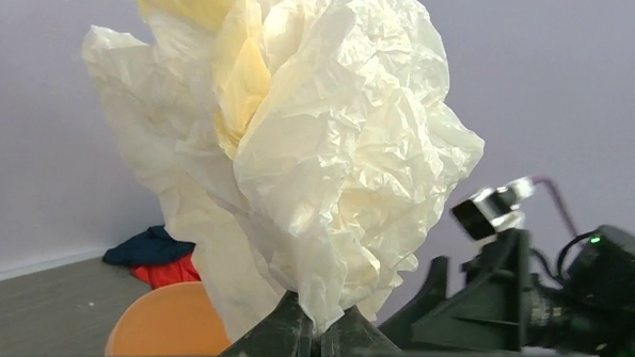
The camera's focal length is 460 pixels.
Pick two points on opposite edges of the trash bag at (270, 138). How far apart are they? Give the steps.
Physical span ≈ 9.2 cm
Edges: (150, 188), (446, 66)
Span in the image = √((446 - 150)² + (188 - 66)²) = 320 px
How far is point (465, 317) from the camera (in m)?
0.334
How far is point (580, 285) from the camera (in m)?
0.388
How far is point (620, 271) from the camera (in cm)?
36.7
